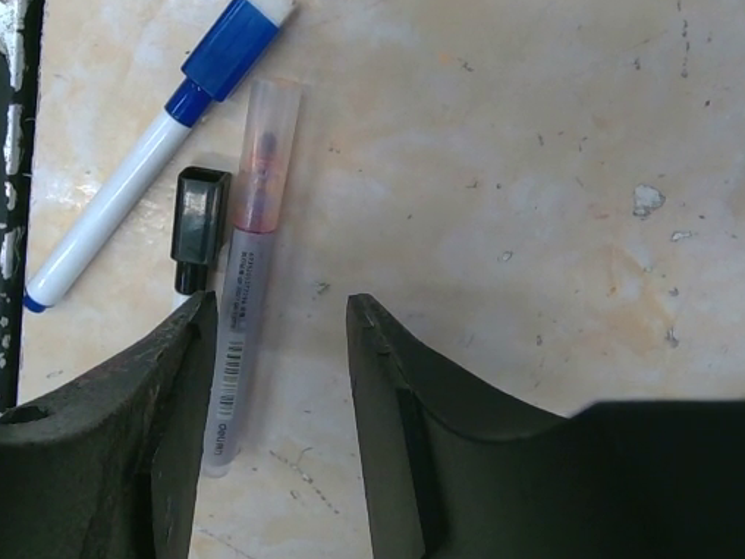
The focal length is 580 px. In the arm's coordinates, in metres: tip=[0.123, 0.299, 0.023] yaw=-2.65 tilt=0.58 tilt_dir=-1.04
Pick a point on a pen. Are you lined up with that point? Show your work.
Pen: pixel (276, 100)
Spot straight below the gripper: (285, 278)
Gap right in the picture ≈ -0.003 m
Gap up in the picture ≈ 0.050 m
Picture right, in the arm's axes = (cos(yaw), sin(yaw)) = (cos(-2.65), sin(-2.65)) = (-0.882, -0.472)
Picture up, in the arm's axes = (-sin(yaw), cos(yaw)) = (0.472, -0.882)
Move = gap right × picture right + gap up × picture up = -0.003 × (-0.882, -0.472) + 0.050 × (0.472, -0.882) = (0.026, -0.043) m
Goal = tip + move = (0.123, 0.299) + (0.026, -0.043) = (0.149, 0.256) m
Distance to move = √(0.026² + (-0.043)²) = 0.050 m
Lined up (within 0.02 m)? 0.050 ≥ 0.02, so no
